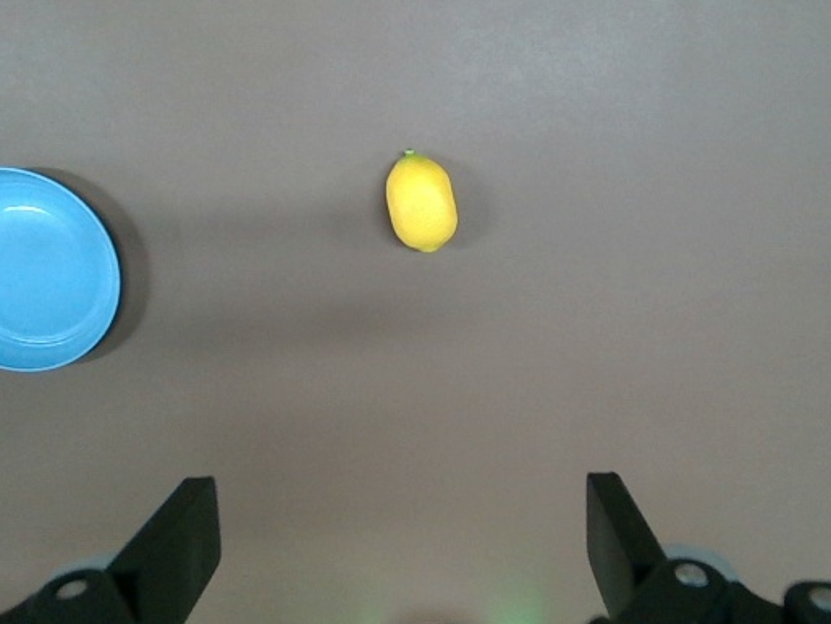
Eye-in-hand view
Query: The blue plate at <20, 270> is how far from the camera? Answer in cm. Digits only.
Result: 60.1
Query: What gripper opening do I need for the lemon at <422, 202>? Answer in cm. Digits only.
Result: 6.0
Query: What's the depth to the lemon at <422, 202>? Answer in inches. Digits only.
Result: 21.4
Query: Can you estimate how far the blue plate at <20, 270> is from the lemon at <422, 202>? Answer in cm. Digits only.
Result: 40.1
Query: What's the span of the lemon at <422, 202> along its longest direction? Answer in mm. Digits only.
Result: 95
